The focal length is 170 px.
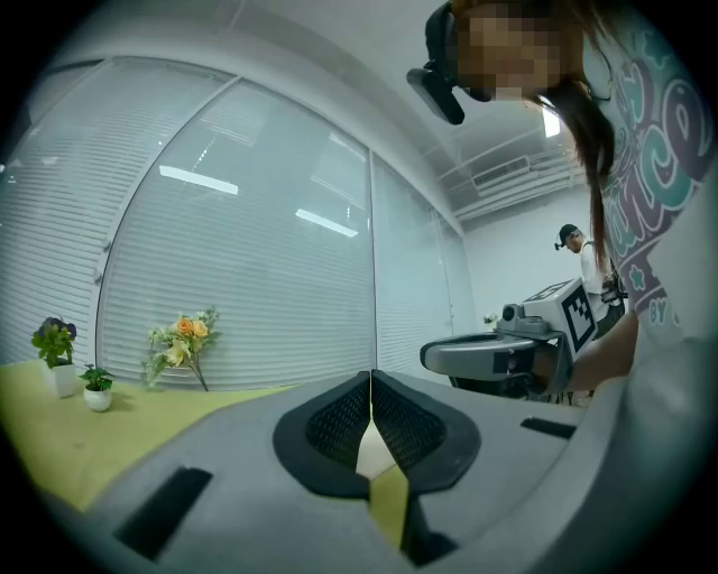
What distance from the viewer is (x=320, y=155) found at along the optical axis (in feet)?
2.644

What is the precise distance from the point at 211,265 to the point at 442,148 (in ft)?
9.747

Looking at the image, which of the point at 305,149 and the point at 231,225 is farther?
the point at 305,149

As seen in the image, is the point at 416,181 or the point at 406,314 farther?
the point at 416,181

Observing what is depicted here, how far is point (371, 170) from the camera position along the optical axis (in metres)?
1.093

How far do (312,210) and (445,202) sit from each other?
2.344 meters

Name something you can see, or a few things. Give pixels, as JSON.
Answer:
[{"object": "windows", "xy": [223, 247]}]

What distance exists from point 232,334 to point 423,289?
1.187 metres

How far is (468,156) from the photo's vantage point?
194.6 cm

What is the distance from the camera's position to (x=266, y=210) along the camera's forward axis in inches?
22.78

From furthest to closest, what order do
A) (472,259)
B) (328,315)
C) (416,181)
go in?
1. (472,259)
2. (416,181)
3. (328,315)

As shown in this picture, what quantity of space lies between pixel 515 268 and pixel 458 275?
97.9 cm

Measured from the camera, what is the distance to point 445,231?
6.475 ft

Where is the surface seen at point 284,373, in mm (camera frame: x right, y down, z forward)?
(-283, 312, 532)

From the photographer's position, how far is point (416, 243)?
1.324 meters

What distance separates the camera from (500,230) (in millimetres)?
2172

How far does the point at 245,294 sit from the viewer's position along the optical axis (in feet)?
1.622

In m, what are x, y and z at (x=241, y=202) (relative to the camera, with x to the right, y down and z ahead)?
(-0.457, -0.316, 0.514)
